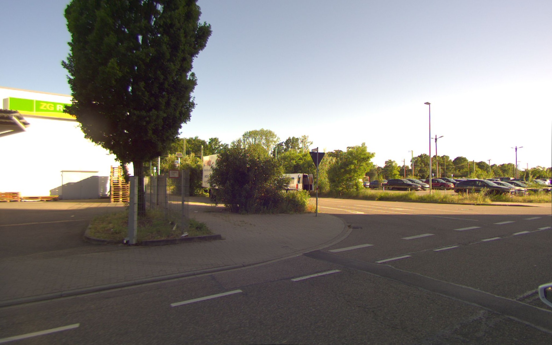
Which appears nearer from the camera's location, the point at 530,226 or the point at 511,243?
the point at 511,243

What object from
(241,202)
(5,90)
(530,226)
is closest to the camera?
(530,226)

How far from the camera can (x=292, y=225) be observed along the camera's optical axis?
10157 millimetres

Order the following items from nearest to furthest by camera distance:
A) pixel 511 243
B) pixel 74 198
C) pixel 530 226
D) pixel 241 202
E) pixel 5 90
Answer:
pixel 511 243 < pixel 530 226 < pixel 241 202 < pixel 74 198 < pixel 5 90

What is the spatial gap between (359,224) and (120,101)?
959cm

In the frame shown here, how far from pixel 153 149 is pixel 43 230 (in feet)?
12.9

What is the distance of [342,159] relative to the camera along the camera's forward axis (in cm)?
3167

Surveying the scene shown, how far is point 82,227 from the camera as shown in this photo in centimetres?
810

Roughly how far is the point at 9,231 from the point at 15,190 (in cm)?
1639

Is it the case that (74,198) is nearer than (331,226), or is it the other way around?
(331,226)

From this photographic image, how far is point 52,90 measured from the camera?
22419mm

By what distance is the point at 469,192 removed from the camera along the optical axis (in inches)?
917

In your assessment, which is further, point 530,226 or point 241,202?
point 241,202

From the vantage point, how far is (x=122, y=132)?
9120 mm

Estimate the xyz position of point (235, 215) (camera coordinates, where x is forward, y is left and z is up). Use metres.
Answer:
(11.95, 1.82, -1.66)

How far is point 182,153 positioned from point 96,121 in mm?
19913

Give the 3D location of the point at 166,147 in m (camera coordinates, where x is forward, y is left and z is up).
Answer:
(10.58, 4.19, 0.97)

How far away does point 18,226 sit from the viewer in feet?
29.0

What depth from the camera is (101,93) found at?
9508 millimetres

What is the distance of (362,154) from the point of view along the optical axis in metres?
31.3

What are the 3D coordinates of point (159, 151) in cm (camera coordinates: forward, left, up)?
(1033, 435, 82)

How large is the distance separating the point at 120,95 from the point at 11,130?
1841cm

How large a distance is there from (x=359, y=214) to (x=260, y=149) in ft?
20.0
